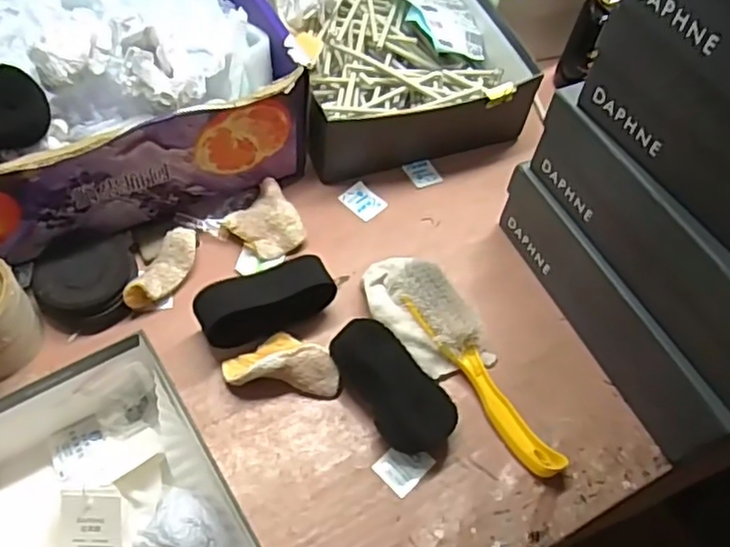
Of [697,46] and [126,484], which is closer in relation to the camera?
[697,46]

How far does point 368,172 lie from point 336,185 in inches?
1.59

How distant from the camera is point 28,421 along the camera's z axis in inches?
19.95

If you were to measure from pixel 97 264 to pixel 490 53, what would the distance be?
543 mm

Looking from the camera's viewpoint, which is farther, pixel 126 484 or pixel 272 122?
pixel 272 122

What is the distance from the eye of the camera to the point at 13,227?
0.590 m

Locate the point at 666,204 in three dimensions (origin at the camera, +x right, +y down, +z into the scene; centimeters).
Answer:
(22.7, -5.2, 49.4)

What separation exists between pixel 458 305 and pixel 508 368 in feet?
0.277

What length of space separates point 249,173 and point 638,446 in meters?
0.459

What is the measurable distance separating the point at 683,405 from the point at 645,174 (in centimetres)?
20.0

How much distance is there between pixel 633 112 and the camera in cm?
49.8

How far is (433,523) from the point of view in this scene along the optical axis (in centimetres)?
53.3

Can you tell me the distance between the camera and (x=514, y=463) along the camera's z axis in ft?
1.844

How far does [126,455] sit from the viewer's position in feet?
1.767

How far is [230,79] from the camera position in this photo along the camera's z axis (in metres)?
0.644

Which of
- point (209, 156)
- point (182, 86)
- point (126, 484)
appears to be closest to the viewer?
point (126, 484)

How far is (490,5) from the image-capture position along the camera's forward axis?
2.512 feet

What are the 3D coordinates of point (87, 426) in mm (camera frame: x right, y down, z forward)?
(-236, 130, 542)

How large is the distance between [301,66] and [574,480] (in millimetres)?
446

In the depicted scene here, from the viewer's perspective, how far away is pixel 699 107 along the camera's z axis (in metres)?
0.442

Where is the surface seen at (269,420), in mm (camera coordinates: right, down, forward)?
(-86, 131, 573)

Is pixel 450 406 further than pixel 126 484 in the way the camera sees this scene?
Yes

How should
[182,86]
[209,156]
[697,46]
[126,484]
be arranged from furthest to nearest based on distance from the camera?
[209,156]
[182,86]
[126,484]
[697,46]
